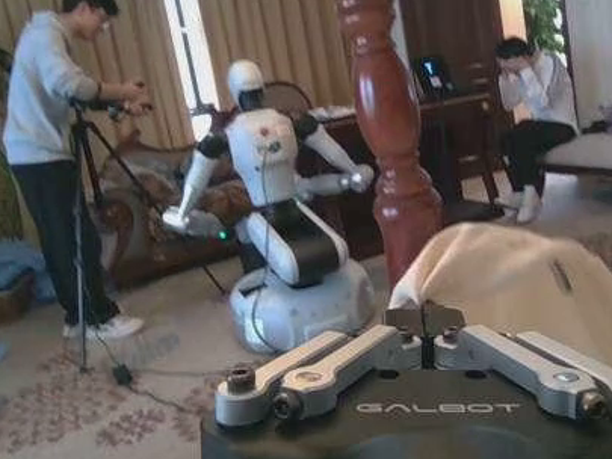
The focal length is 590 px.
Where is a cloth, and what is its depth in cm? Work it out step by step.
Location: (49, 79)
Endpoints: (44, 161), (61, 25)
Size in pixels = √((61 - 44)² + (161 - 25)²) = 137 px
Real size ≈ 60.1 cm
Depth = focal length × real size / size in pixels = 590 × 60.1 / 137 = 258.8 cm
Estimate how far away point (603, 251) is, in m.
2.853
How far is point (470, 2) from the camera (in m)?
4.860
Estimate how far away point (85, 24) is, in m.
2.669
